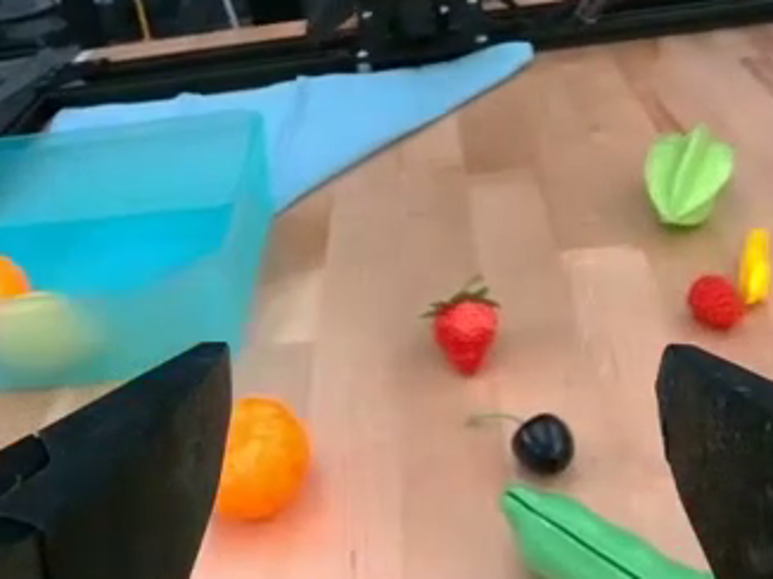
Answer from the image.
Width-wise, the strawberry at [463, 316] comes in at 3.2 cm.
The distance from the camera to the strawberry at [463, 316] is 37.2 cm.
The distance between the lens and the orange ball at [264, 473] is 30.7 cm.
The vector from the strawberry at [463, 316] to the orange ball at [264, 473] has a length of 12.2 cm.
